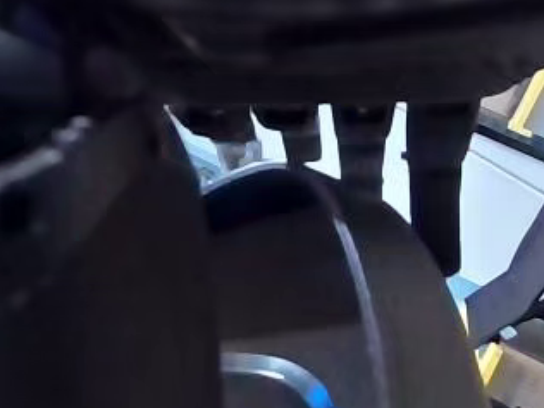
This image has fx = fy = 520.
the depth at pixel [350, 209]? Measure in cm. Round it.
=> It's 10 cm away.
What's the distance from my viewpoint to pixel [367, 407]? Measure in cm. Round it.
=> About 10 cm from the camera.
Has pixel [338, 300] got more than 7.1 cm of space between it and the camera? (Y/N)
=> Y
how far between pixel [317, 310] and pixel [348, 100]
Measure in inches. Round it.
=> I get 2 in.
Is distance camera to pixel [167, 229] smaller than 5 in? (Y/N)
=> Y
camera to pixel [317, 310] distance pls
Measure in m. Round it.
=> About 0.11 m from the camera.
